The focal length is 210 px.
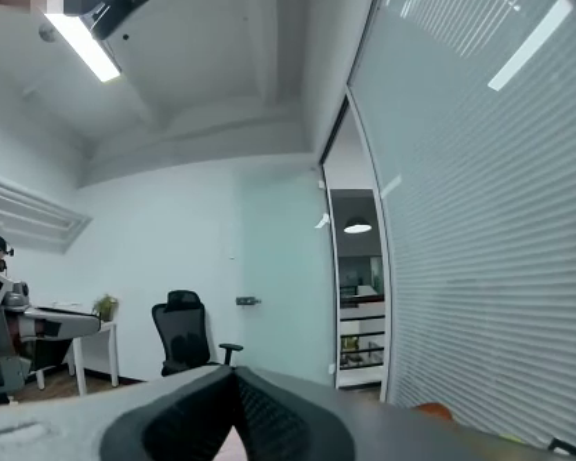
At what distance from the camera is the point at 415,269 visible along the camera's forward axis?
0.896 m

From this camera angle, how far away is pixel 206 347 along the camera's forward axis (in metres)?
1.662

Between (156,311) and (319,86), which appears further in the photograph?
(319,86)

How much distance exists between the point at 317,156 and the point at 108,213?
8.840 ft

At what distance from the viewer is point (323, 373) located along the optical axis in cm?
182.9

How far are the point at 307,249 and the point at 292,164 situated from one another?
96.9cm

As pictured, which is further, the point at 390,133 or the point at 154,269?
the point at 154,269

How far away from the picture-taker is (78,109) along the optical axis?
1.820m

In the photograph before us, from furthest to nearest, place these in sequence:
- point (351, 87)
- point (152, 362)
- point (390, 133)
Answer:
point (152, 362)
point (351, 87)
point (390, 133)

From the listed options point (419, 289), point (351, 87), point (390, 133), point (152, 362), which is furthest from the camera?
point (152, 362)

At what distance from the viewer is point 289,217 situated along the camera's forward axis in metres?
2.196

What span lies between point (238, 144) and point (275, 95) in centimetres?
92.4

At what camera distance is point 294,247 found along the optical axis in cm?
211.8

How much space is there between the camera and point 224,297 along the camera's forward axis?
1.941 meters

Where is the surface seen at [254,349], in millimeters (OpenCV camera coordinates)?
(-286, 1179, 1835)

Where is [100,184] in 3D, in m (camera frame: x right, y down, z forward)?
(-2.577, -0.776, 2.193)

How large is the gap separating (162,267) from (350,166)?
2.476 meters

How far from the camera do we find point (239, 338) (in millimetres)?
1850

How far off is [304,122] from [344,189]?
3.426 ft

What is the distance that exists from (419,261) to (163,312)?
5.845ft

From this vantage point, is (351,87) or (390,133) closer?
(390,133)

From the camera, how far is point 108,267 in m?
1.903

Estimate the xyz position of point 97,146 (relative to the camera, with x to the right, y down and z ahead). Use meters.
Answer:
(-2.953, -1.525, 2.429)
